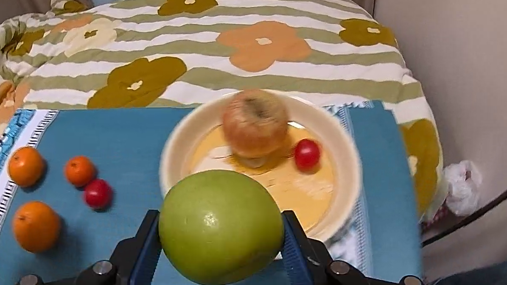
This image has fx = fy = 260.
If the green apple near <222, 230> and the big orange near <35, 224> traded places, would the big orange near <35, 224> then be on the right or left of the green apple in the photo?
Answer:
Right
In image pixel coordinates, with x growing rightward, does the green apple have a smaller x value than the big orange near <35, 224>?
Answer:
No
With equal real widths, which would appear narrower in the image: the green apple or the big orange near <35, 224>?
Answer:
The big orange
